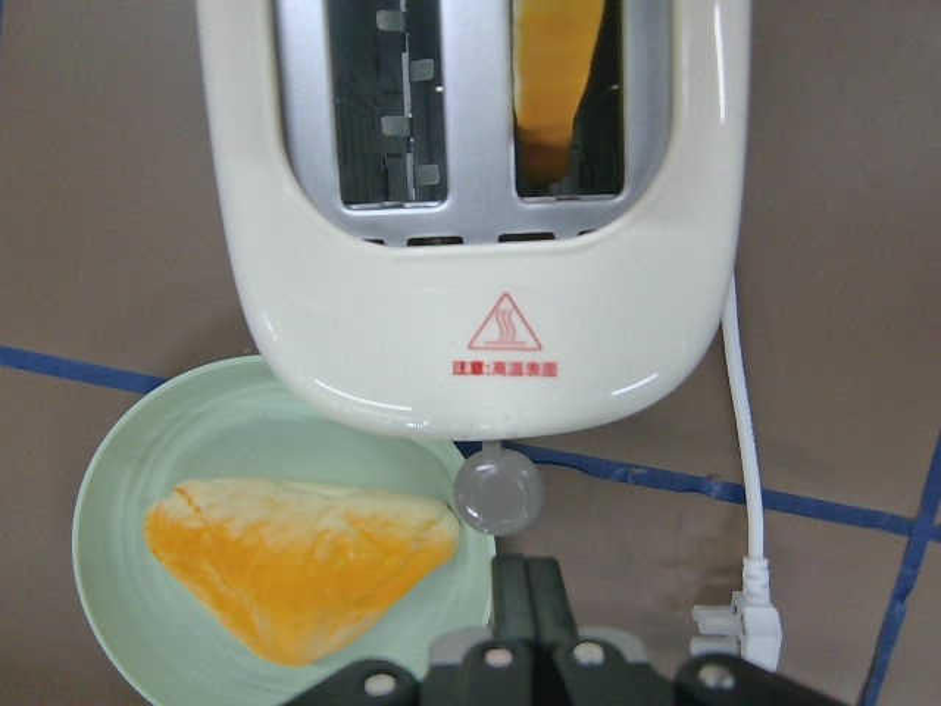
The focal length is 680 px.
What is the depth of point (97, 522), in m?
0.323
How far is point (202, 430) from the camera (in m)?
0.324
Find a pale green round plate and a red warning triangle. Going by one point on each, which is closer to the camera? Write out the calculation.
Pale green round plate: at (224, 419), depth ≈ 32.3 cm
Red warning triangle: at (505, 330), depth ≈ 16.2 cm
Depths: 16.2 < 32.3
Closer to the camera: red warning triangle
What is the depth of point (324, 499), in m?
0.307
